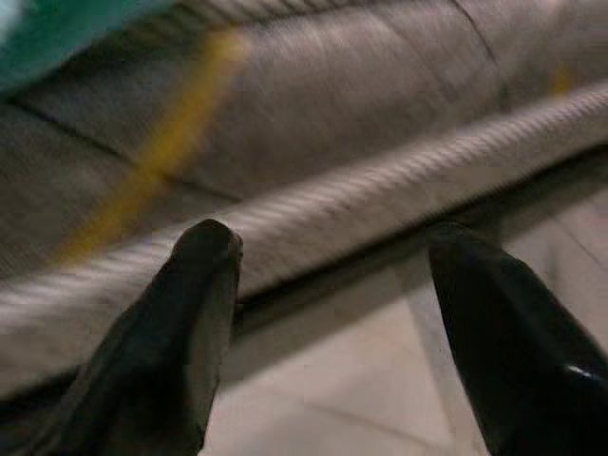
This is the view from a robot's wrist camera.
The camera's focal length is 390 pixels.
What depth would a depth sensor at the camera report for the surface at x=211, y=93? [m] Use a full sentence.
The camera is separated from the surface at x=211, y=93 by 0.106 m.
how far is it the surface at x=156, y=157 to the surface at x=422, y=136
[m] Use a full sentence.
Taking depth into account, the surface at x=156, y=157 and the surface at x=422, y=136 are 0.115 m apart.
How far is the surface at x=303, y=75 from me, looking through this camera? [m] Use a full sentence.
The z-distance from the camera to the surface at x=303, y=75 is 0.118 m.
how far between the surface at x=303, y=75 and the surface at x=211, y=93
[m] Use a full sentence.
The direct distance between the surface at x=303, y=75 and the surface at x=211, y=93 works out to 0.030 m.
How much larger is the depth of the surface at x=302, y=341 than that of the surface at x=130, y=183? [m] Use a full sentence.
Seen from the camera, the surface at x=302, y=341 lies further off than the surface at x=130, y=183 by about 0.398 m.
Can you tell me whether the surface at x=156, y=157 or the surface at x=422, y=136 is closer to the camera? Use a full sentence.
When the surface at x=156, y=157 and the surface at x=422, y=136 are compared by distance to the camera, the closer is the surface at x=156, y=157.
